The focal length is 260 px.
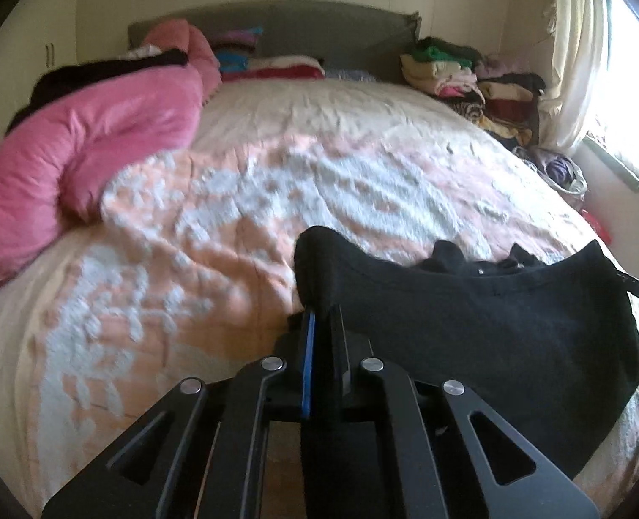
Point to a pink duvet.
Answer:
(80, 138)

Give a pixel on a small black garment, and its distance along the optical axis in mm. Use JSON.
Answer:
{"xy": [469, 320], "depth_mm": 173}

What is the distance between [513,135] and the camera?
1211 mm

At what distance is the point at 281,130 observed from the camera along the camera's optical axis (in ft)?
1.680

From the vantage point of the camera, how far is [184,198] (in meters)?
0.300

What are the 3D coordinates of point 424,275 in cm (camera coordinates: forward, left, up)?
(19.8, -8.4, -1.3)

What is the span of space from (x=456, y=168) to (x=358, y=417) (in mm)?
518

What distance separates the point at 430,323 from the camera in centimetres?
16.7

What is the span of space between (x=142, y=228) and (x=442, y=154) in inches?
22.90

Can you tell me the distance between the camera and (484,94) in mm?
1114

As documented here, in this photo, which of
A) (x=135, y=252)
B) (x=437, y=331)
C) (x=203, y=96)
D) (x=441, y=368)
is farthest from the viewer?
(x=203, y=96)

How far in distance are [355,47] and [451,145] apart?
1344 millimetres

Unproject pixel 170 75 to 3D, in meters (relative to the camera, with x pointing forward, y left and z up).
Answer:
(0.384, 0.319, 0.390)

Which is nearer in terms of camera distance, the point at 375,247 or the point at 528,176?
the point at 375,247

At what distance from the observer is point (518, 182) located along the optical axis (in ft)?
1.521

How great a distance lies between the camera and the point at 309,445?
0.109 meters

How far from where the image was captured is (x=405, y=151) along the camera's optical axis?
18.43 inches

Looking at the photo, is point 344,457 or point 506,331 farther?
point 506,331

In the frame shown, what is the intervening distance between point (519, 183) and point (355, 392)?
64.2 centimetres
